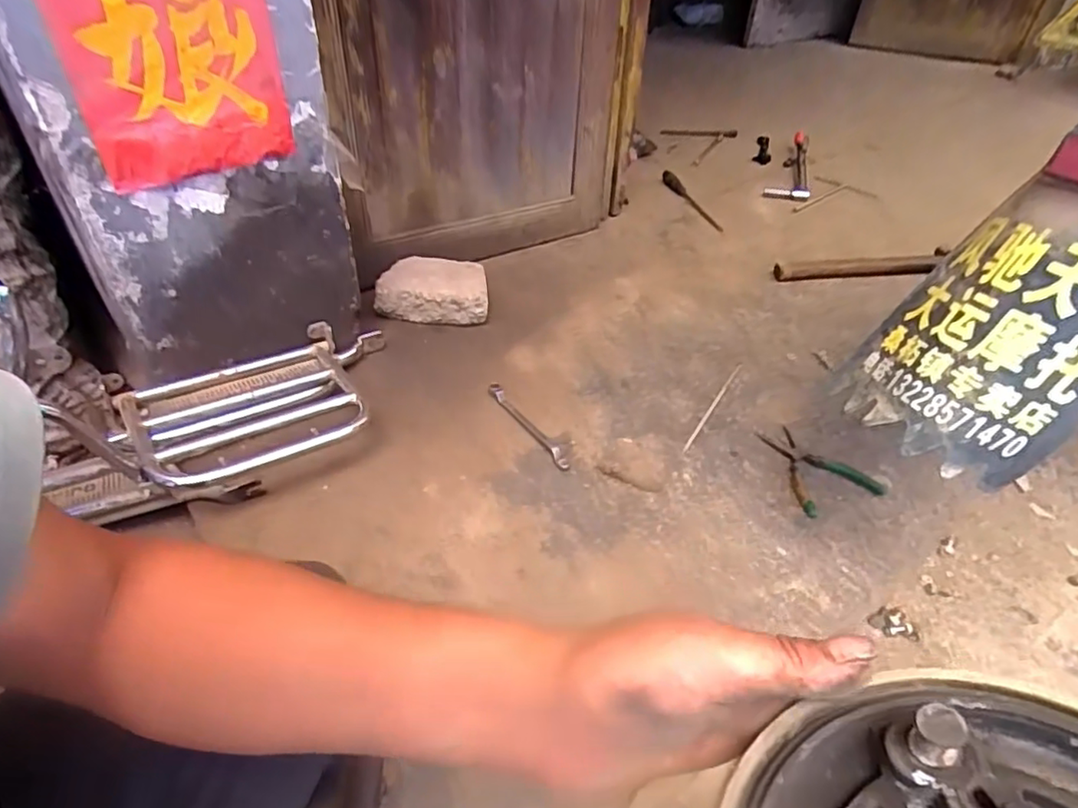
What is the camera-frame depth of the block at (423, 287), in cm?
127.3
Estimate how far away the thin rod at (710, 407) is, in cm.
106.6
